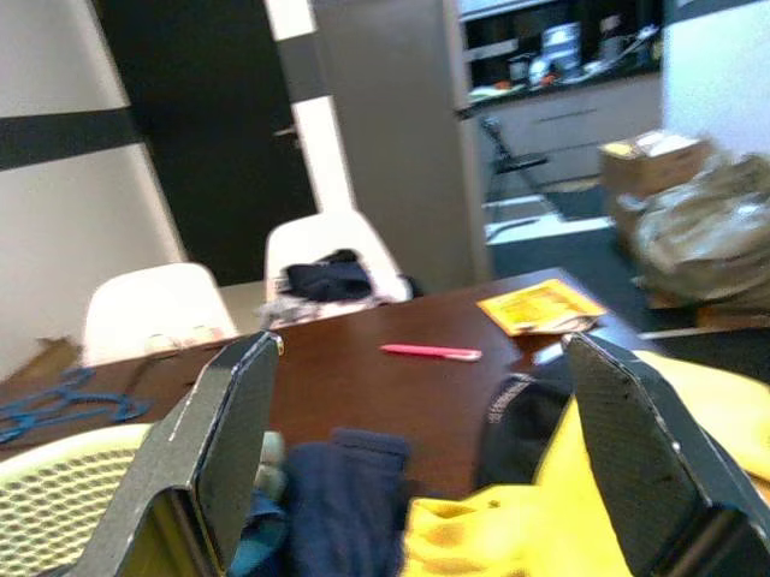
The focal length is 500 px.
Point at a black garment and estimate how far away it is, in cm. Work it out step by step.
Location: (335, 277)
Edge pixels: (287, 278), (366, 273)
Apparent size = sqrt((366 - 287)**2 + (278 - 273)**2) = 79 px
Real size ~ 18.3 cm
Depth = focal length * real size / apparent size = 500 * 18.3 / 79 = 115.8 cm
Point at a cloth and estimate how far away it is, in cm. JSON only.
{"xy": [343, 492], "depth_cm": 35.0}
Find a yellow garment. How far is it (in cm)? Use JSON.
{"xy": [485, 534], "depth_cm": 25.9}
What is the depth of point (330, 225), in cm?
130.2
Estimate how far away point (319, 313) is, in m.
1.082
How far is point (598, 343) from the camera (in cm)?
10.0
